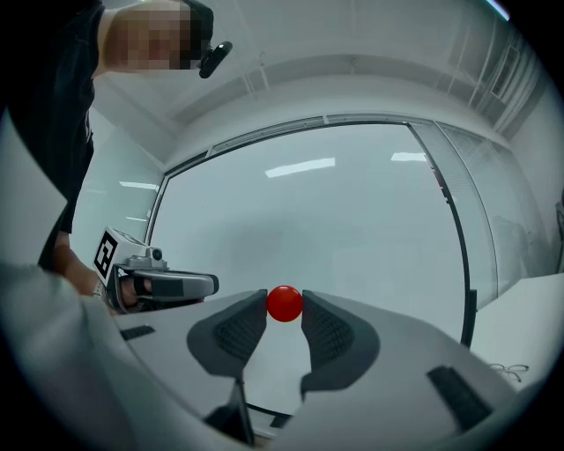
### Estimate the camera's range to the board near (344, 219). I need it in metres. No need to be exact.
About 0.29 m.

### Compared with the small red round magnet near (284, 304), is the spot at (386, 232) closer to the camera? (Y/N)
N

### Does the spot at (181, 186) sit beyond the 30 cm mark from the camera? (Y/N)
Y

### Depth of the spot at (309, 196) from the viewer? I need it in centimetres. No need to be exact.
Maybe 33 cm.

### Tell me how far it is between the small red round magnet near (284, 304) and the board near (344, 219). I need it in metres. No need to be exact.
That's roughly 0.24 m.

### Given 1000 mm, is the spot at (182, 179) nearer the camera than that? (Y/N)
Y

